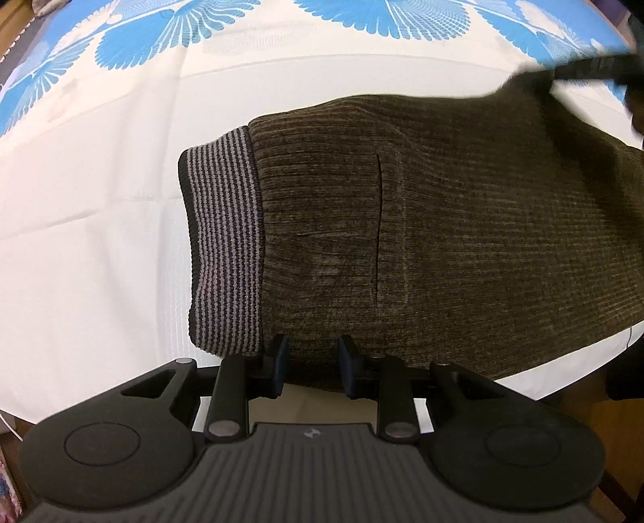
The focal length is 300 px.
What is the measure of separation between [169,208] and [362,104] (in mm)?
165

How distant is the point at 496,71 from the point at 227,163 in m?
0.353

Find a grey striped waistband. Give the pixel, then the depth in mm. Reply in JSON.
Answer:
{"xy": [226, 241], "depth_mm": 156}

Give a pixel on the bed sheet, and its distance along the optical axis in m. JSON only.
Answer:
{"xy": [101, 225], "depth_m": 0.215}

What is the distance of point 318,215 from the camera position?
15.5cm

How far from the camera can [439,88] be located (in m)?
0.250

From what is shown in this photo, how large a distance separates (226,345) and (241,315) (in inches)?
0.71

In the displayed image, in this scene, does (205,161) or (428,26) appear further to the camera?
(428,26)

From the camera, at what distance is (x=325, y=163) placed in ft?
0.531

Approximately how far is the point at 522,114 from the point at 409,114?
5.57 inches

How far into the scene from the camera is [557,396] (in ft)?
0.620

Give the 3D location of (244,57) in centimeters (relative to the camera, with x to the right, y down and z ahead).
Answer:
(-7.4, -22.3, 25.1)

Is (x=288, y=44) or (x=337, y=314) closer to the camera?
(x=337, y=314)

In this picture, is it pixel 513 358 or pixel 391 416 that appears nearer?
pixel 391 416

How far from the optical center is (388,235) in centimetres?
15.8

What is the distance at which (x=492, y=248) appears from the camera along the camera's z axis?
0.171 metres

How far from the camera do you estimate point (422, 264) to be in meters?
0.161

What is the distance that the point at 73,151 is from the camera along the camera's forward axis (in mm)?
230

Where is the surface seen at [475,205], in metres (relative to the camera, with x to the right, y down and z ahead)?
(0.106, -0.042, 0.174)
